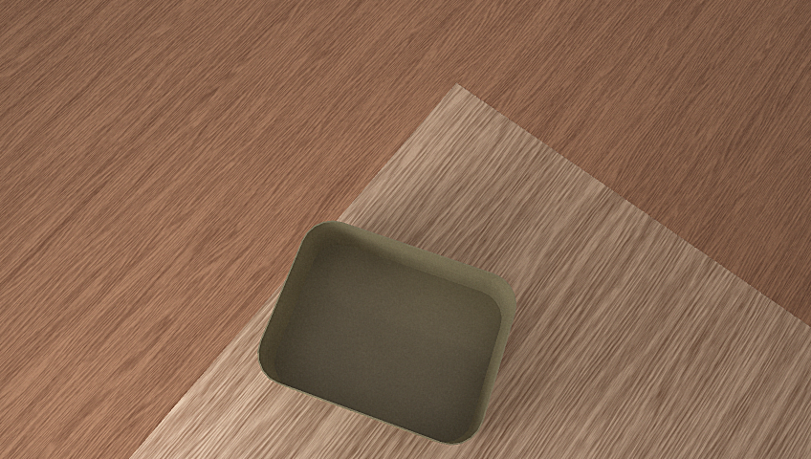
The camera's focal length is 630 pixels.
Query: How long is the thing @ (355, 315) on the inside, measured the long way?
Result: approximately 27.3 cm
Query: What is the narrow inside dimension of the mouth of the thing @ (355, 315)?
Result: approximately 20.6 cm
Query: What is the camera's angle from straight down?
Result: approximately 18°
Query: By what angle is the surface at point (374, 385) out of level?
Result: approximately 0°
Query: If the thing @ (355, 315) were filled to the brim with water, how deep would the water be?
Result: approximately 10.1 cm
